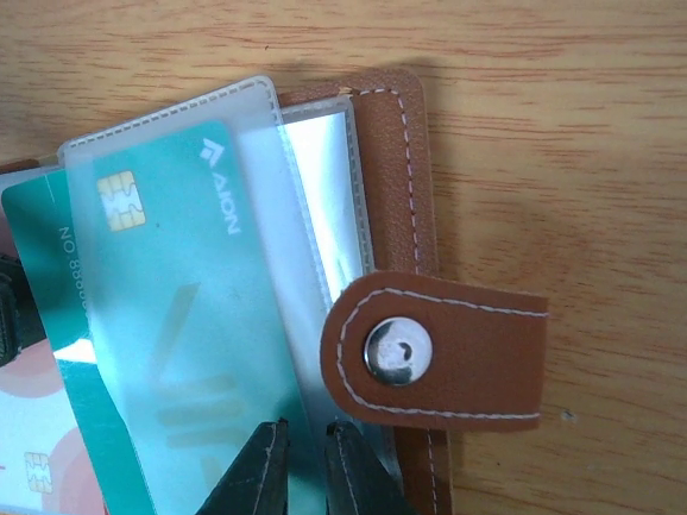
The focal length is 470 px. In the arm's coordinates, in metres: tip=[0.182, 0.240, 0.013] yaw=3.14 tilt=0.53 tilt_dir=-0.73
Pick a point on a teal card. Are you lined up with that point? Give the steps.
Teal card: pixel (153, 299)
Spot straight below the gripper: (306, 447)
Offset right in the image ≈ -0.031 m
Offset up in the image ≈ 0.030 m
Image right, in the arm's axes = (cos(yaw), sin(yaw)) = (cos(3.14), sin(3.14)) = (-1.000, 0.002)
Image up, in the arm's axes = (-sin(yaw), cos(yaw)) = (-0.002, -1.000)
Move = offset right · image right + offset up · image up = -0.031 · (-1.000, 0.002) + 0.030 · (-0.002, -1.000) = (0.031, -0.030) m
Target = tip + move = (0.182, 0.240) + (0.031, -0.030) = (0.213, 0.210) m
Distance to move = √(0.031² + (-0.030)²) = 0.043 m
Lined up (within 0.02 m)? 0.043 ≥ 0.02, so no
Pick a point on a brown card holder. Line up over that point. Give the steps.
Brown card holder: pixel (396, 155)
Spot straight below the gripper: (306, 447)
Offset right in the image ≈ 0.017 m
Offset up in the image ≈ 0.058 m
Image right, in the arm's axes = (cos(yaw), sin(yaw)) = (cos(3.14), sin(3.14)) = (-1.000, 0.002)
Image up, in the arm's axes = (-sin(yaw), cos(yaw)) = (-0.002, -1.000)
Move = offset right · image right + offset up · image up = 0.017 · (-1.000, 0.002) + 0.058 · (-0.002, -1.000) = (-0.017, -0.058) m
Target = tip + move = (0.182, 0.240) + (-0.017, -0.058) = (0.165, 0.182) m
Distance to move = √((-0.017)² + (-0.058)²) = 0.060 m
Lined up to begin with (within 0.02 m)? 0.060 ≥ 0.02, so no
